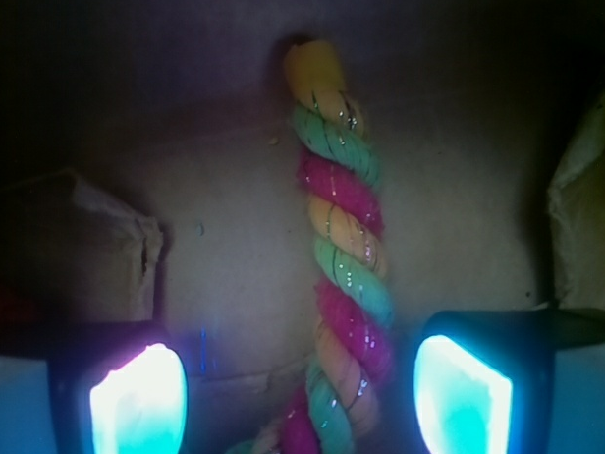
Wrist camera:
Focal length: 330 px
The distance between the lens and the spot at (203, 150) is 0.09 m.
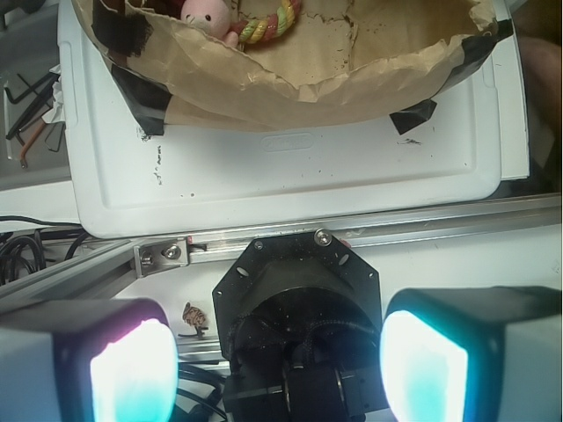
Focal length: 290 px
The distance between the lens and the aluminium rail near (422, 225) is 0.27 m.
